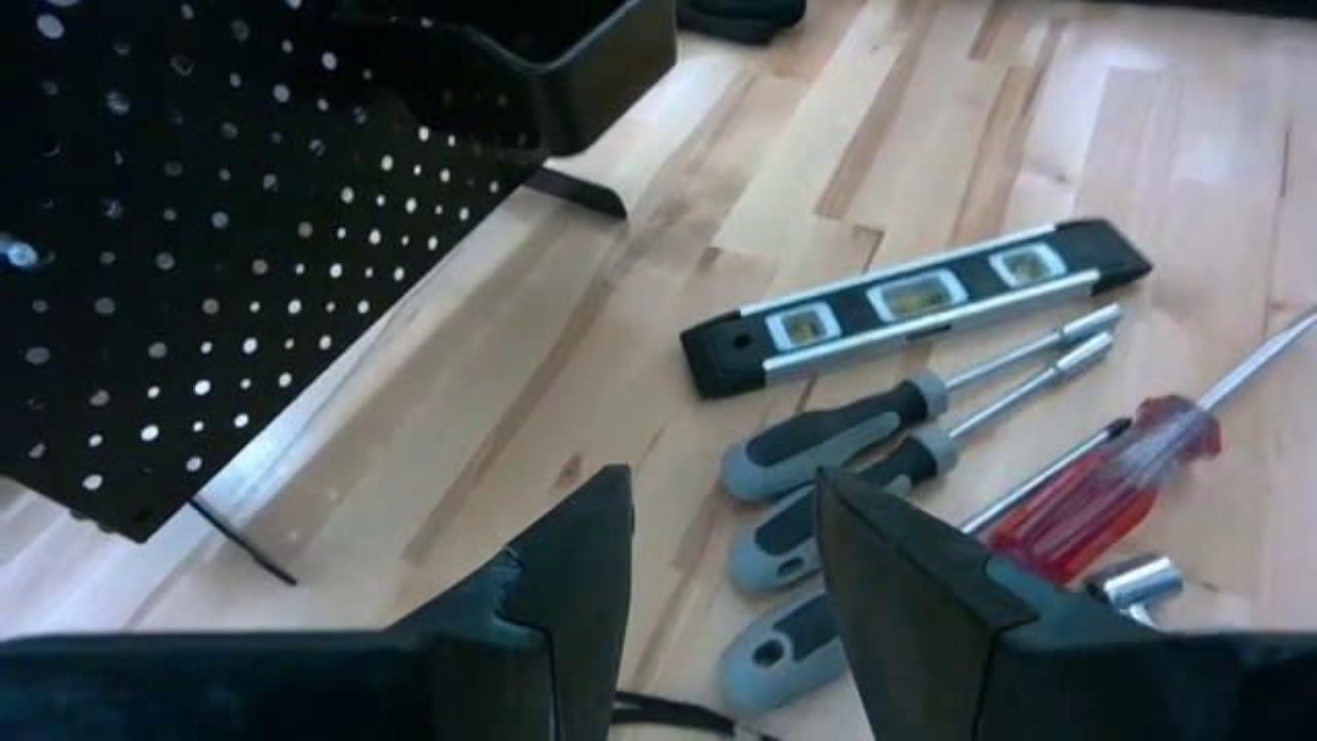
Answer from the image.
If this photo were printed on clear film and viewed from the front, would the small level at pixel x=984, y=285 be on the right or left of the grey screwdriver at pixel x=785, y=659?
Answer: right
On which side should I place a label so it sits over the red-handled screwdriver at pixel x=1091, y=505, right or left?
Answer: right
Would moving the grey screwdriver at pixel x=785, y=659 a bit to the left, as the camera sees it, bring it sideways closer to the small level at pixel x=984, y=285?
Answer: no
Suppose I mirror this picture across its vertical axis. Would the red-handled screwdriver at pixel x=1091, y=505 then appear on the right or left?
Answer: left
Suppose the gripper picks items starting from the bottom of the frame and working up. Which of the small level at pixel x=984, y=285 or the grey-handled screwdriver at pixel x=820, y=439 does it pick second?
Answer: the small level
